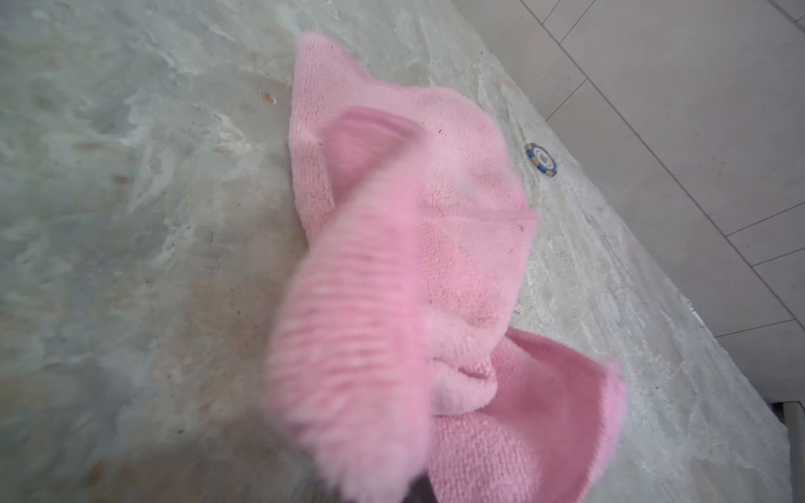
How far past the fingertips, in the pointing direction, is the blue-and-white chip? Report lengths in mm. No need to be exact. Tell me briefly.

Approximately 247mm.

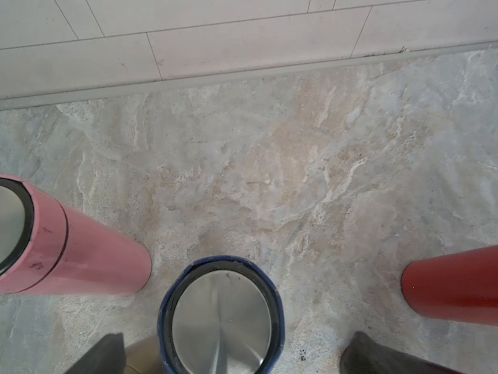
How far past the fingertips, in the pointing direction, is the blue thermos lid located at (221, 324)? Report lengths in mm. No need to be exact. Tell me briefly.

Approximately 29mm.

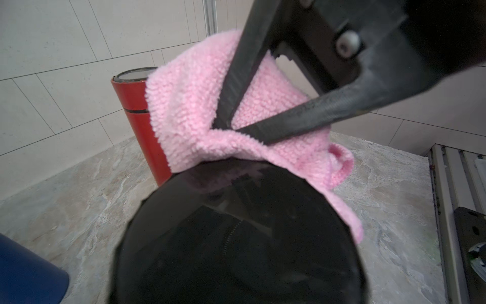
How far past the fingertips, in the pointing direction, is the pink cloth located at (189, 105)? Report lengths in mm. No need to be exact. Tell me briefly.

Approximately 9mm.

